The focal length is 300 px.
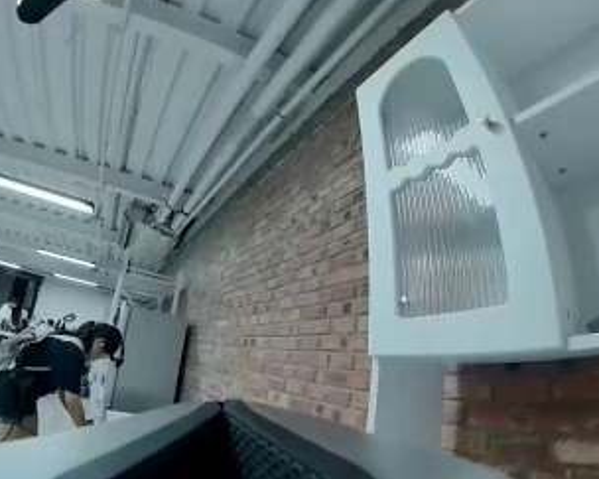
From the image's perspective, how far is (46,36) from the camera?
1.272m

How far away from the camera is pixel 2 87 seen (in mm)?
1524

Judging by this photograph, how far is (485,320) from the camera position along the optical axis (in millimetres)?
369

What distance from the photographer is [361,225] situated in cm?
107.3

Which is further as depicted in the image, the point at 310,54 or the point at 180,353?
the point at 180,353

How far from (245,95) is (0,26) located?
5.784 feet

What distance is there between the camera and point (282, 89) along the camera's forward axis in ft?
4.704

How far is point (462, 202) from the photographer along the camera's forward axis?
0.457 m

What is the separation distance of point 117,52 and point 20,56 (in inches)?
31.31

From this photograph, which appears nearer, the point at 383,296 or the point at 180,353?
the point at 383,296

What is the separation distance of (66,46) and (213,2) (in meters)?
1.069

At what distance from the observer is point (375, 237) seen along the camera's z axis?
57.3 centimetres

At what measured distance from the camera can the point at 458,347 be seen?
0.387m

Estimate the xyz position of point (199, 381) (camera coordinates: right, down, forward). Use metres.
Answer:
(-0.664, 1.000, 1.852)

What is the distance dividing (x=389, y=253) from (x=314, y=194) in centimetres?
87.8

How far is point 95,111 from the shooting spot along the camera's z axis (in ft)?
6.420

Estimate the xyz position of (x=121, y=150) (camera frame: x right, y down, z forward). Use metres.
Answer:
(-1.634, -0.872, 2.402)

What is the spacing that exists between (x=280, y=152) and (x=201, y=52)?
0.742 m

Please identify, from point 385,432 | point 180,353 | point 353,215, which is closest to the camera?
point 385,432

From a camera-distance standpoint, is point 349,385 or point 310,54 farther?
point 310,54

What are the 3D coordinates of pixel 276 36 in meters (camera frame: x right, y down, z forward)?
(-0.062, -0.886, 1.173)

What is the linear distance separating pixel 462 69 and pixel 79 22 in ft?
6.659

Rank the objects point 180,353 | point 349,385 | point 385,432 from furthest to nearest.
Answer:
1. point 180,353
2. point 349,385
3. point 385,432
